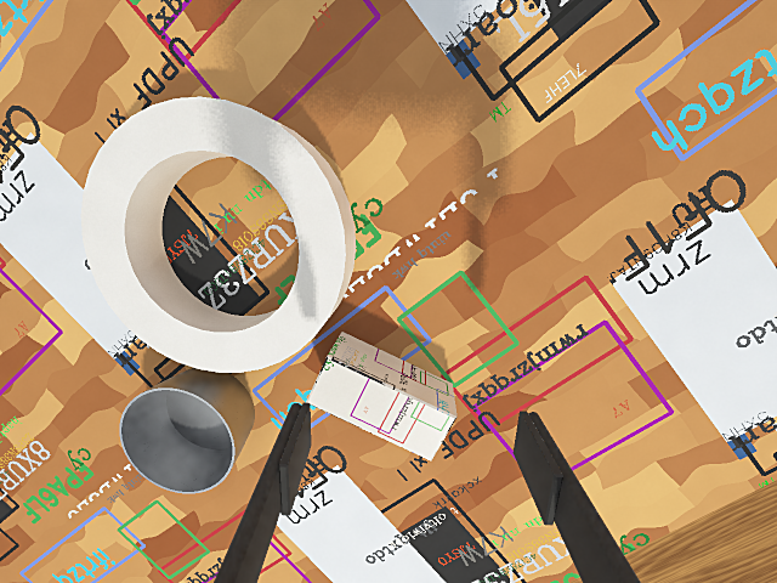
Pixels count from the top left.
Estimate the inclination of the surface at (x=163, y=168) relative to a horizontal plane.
89 degrees
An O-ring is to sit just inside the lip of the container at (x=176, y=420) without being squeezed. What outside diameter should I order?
5.4 cm
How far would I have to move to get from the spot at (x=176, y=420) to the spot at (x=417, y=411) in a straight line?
13.8 cm
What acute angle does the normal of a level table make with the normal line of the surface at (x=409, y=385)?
90 degrees
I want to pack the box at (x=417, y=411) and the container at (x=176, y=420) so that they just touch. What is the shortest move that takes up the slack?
4.0 cm
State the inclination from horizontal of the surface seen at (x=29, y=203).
0 degrees
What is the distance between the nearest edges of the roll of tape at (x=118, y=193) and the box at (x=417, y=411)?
0.9 cm
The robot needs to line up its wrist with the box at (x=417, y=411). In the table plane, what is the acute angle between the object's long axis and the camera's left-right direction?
25 degrees
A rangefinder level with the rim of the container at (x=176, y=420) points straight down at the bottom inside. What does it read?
2.8 cm
